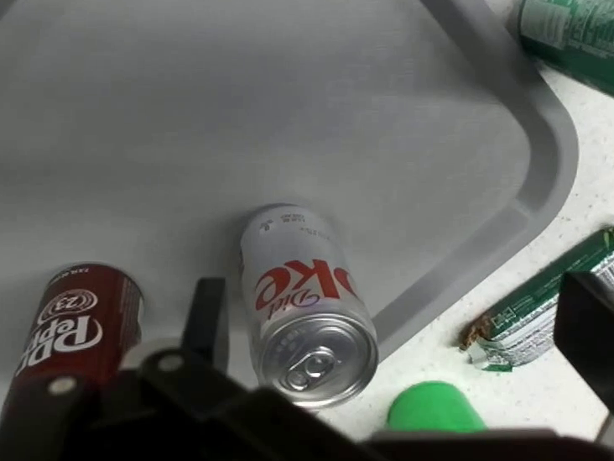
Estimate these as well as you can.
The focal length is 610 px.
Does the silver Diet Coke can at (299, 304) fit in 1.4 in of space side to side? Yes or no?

No.

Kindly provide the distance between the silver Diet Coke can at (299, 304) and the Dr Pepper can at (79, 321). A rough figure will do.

Between the silver Diet Coke can at (299, 304) and the Dr Pepper can at (79, 321), the distance is 4 in.

